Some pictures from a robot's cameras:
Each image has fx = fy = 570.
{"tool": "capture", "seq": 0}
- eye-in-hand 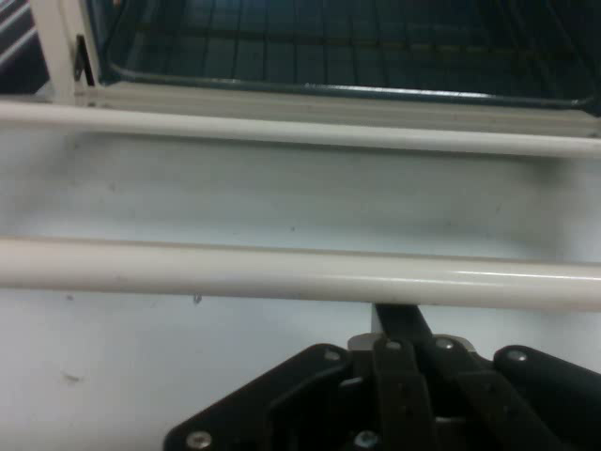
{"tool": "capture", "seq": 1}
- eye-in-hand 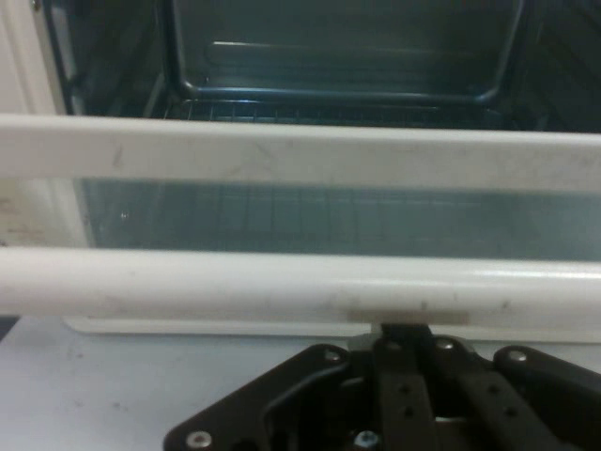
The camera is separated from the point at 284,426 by 11.7 cm.
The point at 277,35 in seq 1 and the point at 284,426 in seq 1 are 53.8 cm apart.
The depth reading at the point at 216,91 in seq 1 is 62.8 cm.
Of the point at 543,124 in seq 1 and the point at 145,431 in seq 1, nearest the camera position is the point at 145,431 in seq 1.
